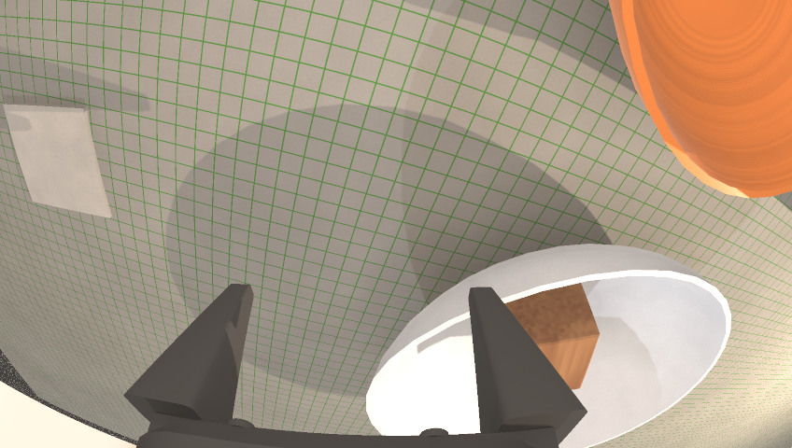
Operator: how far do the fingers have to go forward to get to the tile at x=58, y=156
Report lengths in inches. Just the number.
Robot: 2.7
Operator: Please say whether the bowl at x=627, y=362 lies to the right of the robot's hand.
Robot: yes
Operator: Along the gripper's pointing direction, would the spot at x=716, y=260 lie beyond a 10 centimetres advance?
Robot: no
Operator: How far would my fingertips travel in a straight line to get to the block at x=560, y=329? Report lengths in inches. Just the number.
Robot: 4.0
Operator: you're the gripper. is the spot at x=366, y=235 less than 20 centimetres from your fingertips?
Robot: yes
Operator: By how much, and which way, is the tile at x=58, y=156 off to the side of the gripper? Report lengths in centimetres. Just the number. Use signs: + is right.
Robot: -16.2
